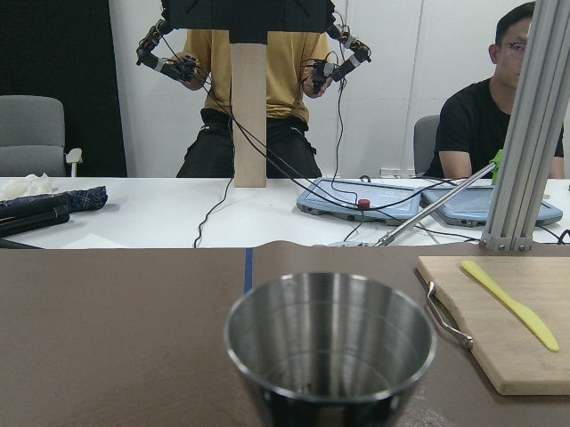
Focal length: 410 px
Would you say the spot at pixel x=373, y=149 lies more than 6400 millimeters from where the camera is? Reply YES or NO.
NO
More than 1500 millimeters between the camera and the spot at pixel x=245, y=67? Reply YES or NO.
NO
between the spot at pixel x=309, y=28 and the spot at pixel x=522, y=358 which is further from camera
The spot at pixel x=309, y=28
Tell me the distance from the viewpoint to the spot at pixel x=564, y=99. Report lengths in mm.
550 millimeters
